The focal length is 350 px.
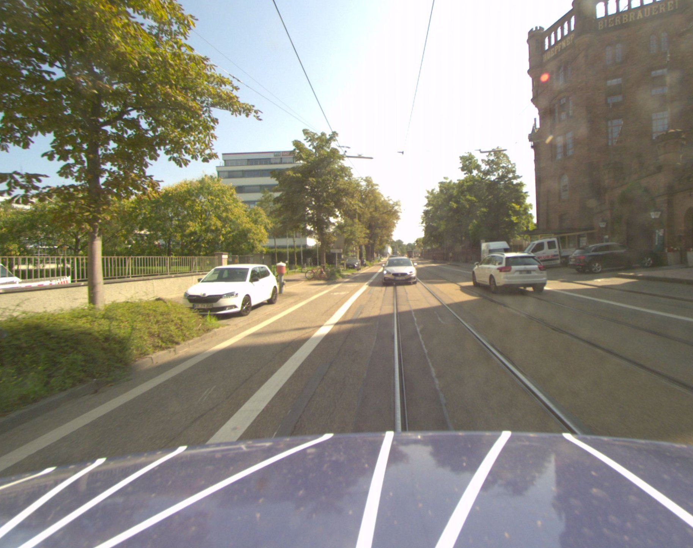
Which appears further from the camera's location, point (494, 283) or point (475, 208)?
point (475, 208)

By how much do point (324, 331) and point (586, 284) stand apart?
12.9m

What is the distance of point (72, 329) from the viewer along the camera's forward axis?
5822mm

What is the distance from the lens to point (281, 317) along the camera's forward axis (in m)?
10.6

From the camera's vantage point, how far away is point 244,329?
9.20 m

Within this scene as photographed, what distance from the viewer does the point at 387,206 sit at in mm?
53508

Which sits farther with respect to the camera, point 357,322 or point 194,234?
point 194,234

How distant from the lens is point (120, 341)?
6004 mm

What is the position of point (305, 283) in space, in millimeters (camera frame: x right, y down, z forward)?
(-2453, 599, 22984)

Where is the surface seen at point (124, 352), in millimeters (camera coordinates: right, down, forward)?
(-3253, 1159, 5721)

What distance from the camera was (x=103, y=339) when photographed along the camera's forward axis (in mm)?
5669

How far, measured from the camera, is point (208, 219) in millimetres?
30215

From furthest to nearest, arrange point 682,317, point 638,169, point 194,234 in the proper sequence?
point 194,234 → point 638,169 → point 682,317

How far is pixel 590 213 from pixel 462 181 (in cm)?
3486

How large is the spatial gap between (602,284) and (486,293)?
5.83m

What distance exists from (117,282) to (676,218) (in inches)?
1448

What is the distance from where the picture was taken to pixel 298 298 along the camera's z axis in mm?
15386

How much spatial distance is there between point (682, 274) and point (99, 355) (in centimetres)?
1950

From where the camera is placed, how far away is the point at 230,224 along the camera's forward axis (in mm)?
28294

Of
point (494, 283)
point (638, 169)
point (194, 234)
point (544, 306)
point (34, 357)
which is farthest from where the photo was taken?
point (194, 234)

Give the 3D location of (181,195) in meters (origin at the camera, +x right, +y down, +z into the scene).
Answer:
(-12.71, -6.25, 28.88)

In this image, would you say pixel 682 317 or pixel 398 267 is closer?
pixel 682 317

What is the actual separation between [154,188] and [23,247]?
28.7 meters
